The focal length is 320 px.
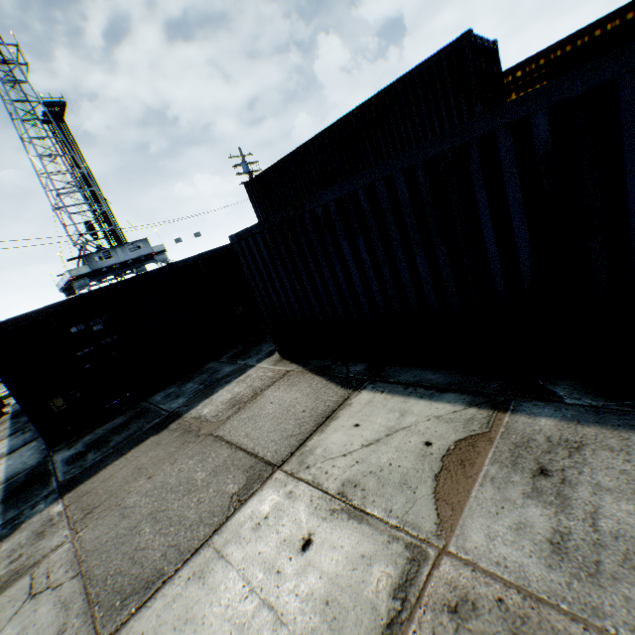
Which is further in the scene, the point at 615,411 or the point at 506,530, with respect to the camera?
the point at 615,411

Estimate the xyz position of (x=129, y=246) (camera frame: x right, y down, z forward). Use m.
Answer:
(-21.78, -8.22, 36.78)

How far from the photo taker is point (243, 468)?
4.19 m

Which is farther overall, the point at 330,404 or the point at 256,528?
the point at 330,404

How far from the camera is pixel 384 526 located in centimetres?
277

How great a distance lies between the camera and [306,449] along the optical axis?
410 centimetres

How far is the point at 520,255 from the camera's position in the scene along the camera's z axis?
3.53 metres

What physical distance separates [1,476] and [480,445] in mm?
9426

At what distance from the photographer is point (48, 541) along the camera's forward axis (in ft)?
13.8

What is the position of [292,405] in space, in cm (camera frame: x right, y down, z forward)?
(-42, 146, 530)

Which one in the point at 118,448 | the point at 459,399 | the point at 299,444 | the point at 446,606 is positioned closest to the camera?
the point at 446,606

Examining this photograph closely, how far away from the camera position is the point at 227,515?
3531mm

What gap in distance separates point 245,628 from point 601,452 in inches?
127

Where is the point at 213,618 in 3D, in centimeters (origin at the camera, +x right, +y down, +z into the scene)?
(-83, 242, 256)

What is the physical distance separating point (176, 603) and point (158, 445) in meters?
3.25

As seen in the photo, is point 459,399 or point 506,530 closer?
point 506,530

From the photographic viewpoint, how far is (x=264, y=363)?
25.0 ft

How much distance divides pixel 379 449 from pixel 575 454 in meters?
1.80

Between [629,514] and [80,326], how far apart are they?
9.71 meters

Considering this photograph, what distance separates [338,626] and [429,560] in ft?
2.59

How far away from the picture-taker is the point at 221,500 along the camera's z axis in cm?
378

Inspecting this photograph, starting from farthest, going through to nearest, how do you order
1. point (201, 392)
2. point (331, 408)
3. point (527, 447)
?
point (201, 392) > point (331, 408) > point (527, 447)

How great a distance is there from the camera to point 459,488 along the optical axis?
2855 millimetres
